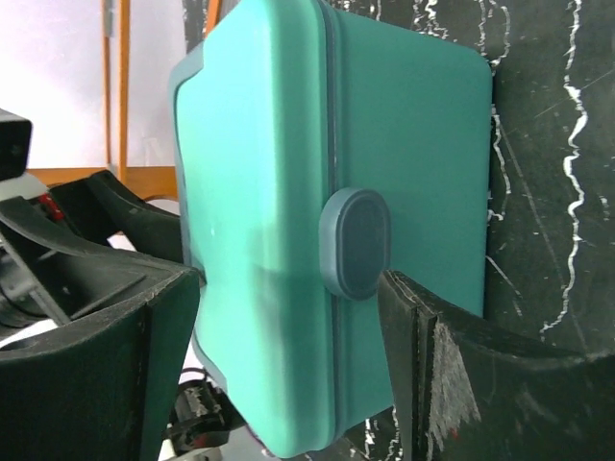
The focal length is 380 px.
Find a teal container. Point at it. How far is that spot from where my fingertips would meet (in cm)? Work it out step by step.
Where the fingertips would meet: pixel (287, 276), depth ≈ 14.9 cm
Teal container: pixel (333, 129), depth ≈ 15.7 cm
Ahead = object depth − fingertip depth = 15.7 − 14.9 = 0.8 cm
Right of the fingertips ≈ 1.9 cm
Down from the fingertips ≈ -6.0 cm
Distance = √(ahead² + right² + down²) = √(0.8² + 1.9² + (-6.0)²) = 6.3 cm
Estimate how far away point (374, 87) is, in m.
0.167
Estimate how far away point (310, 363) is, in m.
0.167
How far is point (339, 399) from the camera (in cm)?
18.0
